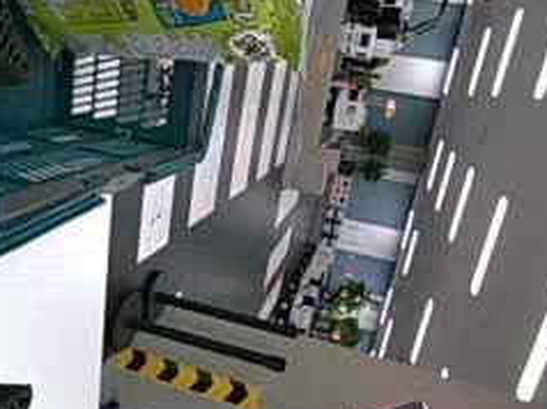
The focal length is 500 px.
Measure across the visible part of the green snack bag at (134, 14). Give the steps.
Physical size ≈ 20.8 cm
Opposite edges: (26, 14), (299, 14)
Size in the image = 299 − 26 = 273 px
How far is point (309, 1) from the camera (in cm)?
555.6
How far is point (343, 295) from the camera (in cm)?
1085.1
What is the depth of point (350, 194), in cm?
1447.7
